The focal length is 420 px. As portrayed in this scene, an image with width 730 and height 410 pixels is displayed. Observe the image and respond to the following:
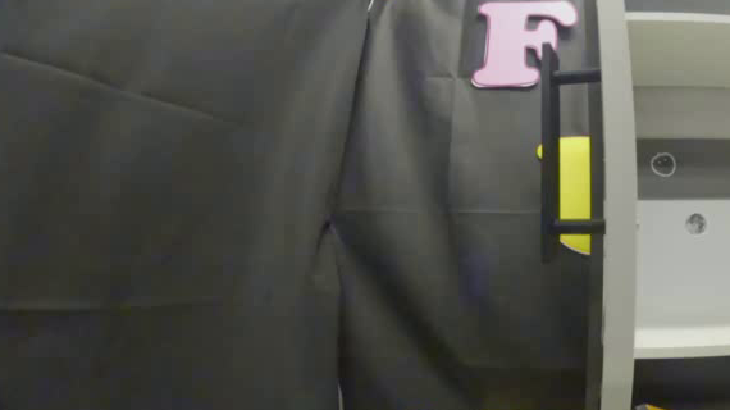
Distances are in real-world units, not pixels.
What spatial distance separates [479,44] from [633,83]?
1.718 feet

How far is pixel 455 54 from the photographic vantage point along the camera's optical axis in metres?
1.025

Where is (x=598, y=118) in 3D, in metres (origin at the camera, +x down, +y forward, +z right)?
(-0.111, 0.382, 0.247)

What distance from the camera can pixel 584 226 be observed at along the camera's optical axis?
19.5cm

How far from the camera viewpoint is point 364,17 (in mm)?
1189

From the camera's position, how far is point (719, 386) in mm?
436

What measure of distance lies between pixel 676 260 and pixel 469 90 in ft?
2.251

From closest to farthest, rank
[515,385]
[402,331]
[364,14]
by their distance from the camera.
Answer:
1. [515,385]
2. [402,331]
3. [364,14]

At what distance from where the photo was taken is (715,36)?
0.360 metres

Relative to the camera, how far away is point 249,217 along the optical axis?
0.856m

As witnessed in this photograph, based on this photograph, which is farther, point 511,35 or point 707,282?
point 511,35

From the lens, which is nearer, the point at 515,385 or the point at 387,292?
the point at 515,385

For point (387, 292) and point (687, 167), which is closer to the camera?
point (687, 167)

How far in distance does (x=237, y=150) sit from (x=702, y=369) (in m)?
1.008

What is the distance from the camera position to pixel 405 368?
0.954m

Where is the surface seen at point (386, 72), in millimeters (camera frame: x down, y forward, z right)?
(-411, 1094, 36)

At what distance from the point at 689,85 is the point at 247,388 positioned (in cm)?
109.9

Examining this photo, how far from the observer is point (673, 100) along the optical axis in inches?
21.92

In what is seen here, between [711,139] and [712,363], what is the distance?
1.530 ft

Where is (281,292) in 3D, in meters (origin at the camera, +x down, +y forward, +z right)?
(0.211, 0.887, -0.198)

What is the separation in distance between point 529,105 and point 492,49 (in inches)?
9.36

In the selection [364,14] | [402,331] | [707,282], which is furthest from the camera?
[364,14]

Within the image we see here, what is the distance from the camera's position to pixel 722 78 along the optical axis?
0.469 m
